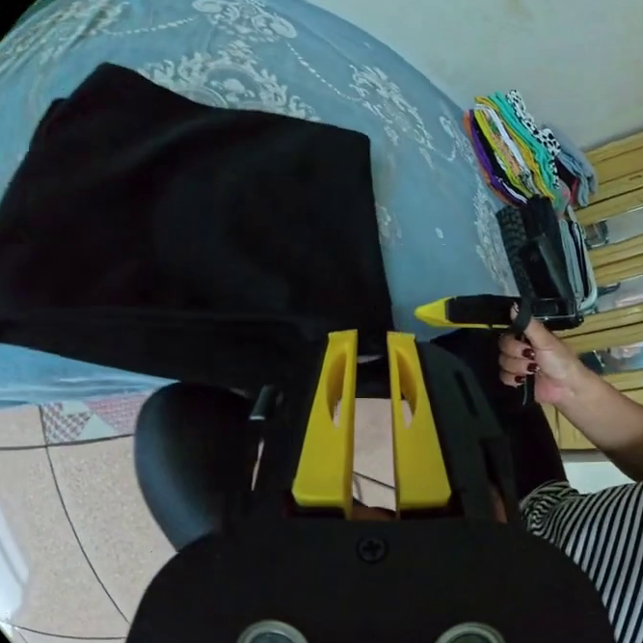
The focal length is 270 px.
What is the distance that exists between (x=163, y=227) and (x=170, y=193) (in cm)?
4.5

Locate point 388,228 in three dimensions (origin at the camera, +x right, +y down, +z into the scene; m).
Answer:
(0.127, -0.183, 0.507)

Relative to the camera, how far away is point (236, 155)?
32.6cm

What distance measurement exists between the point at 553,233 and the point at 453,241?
0.592 m

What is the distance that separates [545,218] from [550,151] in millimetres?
337

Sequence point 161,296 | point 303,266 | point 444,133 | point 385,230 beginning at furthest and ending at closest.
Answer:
point 444,133 > point 385,230 > point 303,266 > point 161,296

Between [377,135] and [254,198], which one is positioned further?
[377,135]

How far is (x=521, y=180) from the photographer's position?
0.924 meters

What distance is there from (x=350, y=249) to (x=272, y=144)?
0.652 feet

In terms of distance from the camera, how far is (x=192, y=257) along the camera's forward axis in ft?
0.892

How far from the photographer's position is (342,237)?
0.385 metres

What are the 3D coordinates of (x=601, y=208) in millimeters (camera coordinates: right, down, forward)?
(1974, -918, 1201)

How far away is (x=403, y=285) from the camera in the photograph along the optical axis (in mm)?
487

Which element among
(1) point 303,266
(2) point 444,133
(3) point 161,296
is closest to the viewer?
(3) point 161,296

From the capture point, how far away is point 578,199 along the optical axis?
123.8 cm

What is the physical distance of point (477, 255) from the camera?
72.0 centimetres

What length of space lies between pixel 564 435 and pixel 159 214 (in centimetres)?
285.5

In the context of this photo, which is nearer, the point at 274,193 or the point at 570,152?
the point at 274,193

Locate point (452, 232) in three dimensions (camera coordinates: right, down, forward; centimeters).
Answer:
(34.4, -24.8, 66.0)

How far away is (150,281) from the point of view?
0.805 ft

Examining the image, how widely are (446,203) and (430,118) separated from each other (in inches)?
19.34

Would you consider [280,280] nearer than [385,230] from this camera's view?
Yes

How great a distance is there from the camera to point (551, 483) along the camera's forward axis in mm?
347
